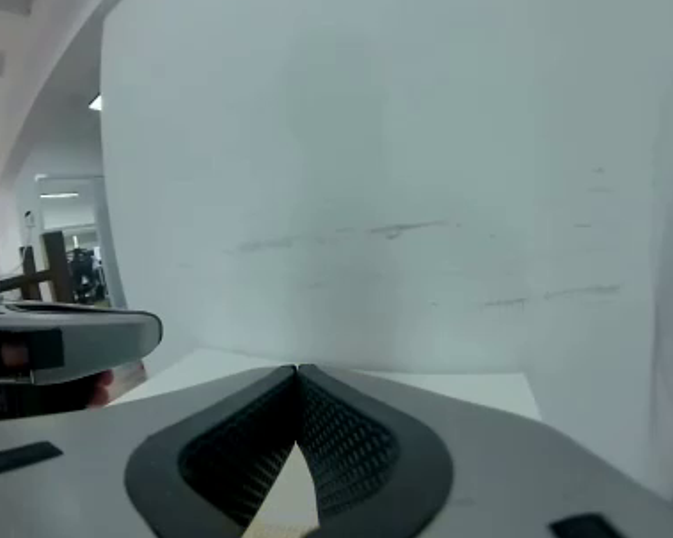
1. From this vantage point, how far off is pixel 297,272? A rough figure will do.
57 cm
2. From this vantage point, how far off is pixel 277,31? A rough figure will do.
45 cm
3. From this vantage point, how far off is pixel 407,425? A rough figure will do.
7 cm
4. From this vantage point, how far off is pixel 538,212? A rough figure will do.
40 cm
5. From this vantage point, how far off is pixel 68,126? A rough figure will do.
227 cm
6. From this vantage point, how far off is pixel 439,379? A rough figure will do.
49 cm
